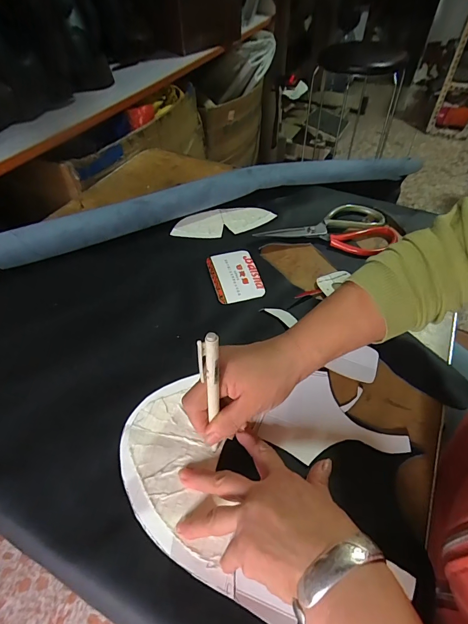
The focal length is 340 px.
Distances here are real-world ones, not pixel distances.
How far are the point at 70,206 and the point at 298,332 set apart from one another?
0.463 metres

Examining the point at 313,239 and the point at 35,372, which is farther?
the point at 313,239

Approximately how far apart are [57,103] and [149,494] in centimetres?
68.1

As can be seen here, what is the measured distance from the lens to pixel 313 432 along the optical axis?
0.322 m

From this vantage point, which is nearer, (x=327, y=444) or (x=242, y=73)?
(x=327, y=444)

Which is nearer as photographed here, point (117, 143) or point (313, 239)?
point (313, 239)

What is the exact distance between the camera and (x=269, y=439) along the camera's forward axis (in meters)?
0.319

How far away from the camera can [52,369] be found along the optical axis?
37.0 centimetres

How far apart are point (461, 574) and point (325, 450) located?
0.131m

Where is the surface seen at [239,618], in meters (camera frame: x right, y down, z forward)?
(0.004, 0.215, 0.239)

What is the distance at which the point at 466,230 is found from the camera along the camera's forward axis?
284mm

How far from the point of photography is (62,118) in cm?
70.6

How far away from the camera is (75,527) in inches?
10.71

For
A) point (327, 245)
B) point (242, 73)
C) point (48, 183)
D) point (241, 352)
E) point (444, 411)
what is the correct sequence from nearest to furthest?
1. point (241, 352)
2. point (444, 411)
3. point (327, 245)
4. point (48, 183)
5. point (242, 73)

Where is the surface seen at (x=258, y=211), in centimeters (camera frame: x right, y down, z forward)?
(4.0, -16.2, 54.7)

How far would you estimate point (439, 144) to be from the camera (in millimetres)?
1884

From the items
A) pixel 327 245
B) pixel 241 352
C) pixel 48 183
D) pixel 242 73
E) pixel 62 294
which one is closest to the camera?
pixel 241 352

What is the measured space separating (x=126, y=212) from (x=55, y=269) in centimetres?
12.3

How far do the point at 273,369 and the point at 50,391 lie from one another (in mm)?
236

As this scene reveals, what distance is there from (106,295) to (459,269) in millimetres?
384

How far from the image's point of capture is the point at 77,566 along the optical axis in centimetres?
25.9

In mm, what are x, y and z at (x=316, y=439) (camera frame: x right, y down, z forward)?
(77, 118, 317)

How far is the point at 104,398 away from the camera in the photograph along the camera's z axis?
0.348 metres
